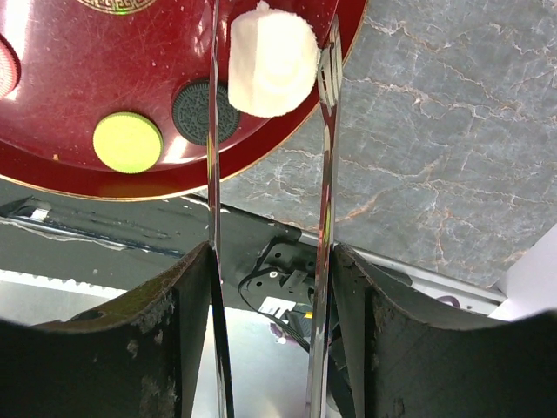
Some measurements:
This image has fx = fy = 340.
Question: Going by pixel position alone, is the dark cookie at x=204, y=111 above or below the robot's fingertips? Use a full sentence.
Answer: The dark cookie at x=204, y=111 appears above the robot's fingertips in the photo.

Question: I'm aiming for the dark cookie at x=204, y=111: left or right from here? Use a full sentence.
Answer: To line up with the dark cookie at x=204, y=111, the gripper must shift left.

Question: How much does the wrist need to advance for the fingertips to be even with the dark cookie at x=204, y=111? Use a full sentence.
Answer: For the fingertips to be even with the dark cookie at x=204, y=111, the arm must advance 12 centimetres.

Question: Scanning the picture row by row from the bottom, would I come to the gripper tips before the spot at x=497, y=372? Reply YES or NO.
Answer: NO.

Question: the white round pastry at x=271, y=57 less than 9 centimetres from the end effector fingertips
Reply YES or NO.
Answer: NO

